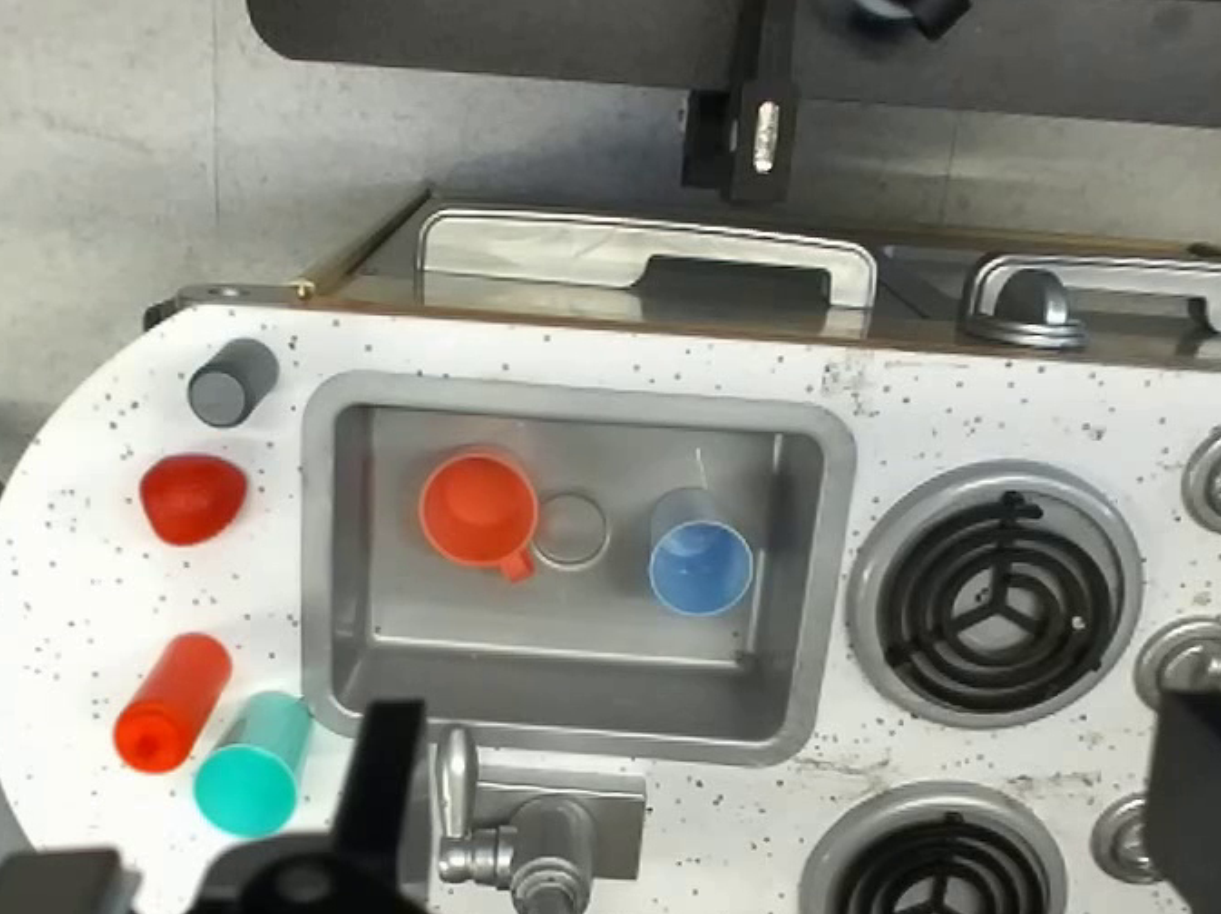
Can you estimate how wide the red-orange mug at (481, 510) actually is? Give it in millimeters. Best guess: 58 mm.
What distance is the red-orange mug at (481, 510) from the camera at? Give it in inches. Roughly 25.9 in.
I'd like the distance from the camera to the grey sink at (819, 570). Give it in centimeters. 62.7 cm or so.
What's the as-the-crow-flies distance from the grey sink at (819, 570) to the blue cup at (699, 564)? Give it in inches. 2.2 in or so.
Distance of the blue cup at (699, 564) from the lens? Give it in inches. Depth: 25.0 in.
